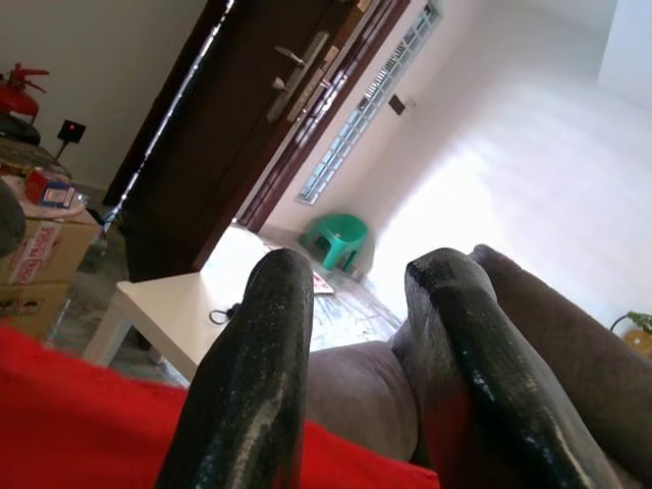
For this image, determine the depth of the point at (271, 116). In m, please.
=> 1.218 meters
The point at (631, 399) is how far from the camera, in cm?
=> 89.8 centimeters
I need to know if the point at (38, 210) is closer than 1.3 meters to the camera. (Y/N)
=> Y
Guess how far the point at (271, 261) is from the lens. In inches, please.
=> 3.7 inches
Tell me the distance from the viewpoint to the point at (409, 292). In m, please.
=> 0.103 meters
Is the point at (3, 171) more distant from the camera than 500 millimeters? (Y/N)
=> Y
